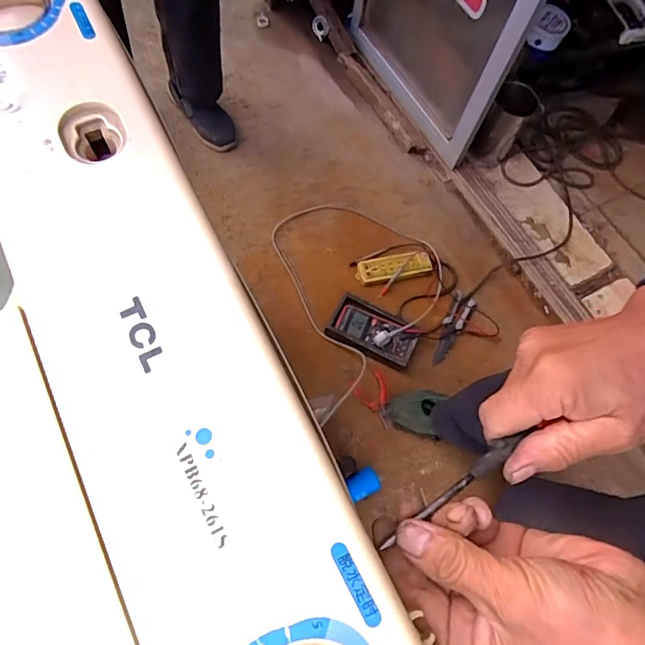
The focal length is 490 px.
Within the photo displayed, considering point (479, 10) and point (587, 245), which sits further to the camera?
point (587, 245)

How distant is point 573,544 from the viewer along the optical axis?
0.27 meters

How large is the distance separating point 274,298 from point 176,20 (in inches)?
29.31

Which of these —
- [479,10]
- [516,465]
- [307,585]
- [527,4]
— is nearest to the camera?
[307,585]

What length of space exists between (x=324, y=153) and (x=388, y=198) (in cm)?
27.5

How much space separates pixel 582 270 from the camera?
4.984 ft

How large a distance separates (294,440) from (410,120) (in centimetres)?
177.3

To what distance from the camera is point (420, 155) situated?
66.85 inches

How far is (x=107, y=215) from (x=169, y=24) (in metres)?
1.21

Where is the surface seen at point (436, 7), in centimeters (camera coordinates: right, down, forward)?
(36.2, -100.1, 154.6)

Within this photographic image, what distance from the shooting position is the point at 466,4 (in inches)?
56.21

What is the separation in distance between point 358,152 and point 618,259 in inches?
35.84

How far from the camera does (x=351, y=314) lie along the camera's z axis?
122.6 centimetres

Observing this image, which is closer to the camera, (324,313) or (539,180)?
(324,313)

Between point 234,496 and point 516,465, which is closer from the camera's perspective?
point 234,496

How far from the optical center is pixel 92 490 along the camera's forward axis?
0.712ft

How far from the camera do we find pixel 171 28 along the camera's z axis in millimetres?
1242

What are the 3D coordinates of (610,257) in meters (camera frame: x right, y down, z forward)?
(0.933, -0.210, 1.578)

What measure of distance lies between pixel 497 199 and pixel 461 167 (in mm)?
169

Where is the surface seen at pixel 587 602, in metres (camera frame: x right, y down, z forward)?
(0.121, 0.127, 0.221)

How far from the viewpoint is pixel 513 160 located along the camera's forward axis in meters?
1.74

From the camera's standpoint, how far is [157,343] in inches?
9.19

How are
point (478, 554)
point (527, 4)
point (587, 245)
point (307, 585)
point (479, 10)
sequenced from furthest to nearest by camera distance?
point (587, 245) → point (479, 10) → point (527, 4) → point (478, 554) → point (307, 585)
